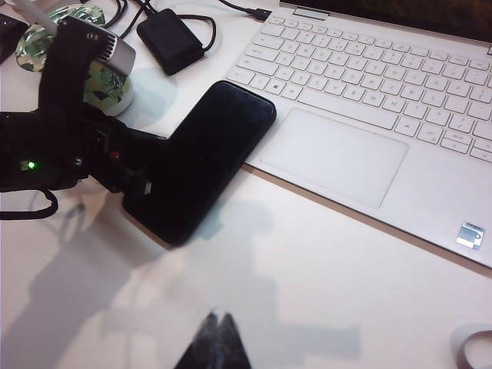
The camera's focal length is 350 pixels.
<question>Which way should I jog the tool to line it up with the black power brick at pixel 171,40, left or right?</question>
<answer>left</answer>
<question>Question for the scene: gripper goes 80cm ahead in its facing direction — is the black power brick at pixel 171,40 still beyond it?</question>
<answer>no</answer>
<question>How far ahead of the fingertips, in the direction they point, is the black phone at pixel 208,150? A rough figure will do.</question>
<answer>24cm</answer>
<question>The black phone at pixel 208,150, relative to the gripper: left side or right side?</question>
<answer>left</answer>
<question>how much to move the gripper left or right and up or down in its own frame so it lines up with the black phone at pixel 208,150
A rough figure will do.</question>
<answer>left 4cm, down 6cm</answer>
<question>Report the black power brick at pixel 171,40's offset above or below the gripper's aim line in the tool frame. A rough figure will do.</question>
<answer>up 1cm</answer>
